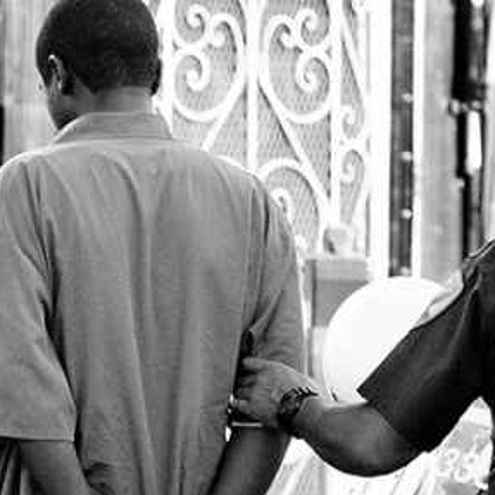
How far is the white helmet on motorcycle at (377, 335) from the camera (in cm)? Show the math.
Edges: (424, 278), (331, 396)
True size ~ 28.5 cm
Apparent size = sqrt((424 - 331)**2 + (396 - 278)**2) = 150 px
Focal length ~ 6400 px
Depth = focal length * true size / apparent size = 6400 * 28.5 / 150 = 1216.0 cm
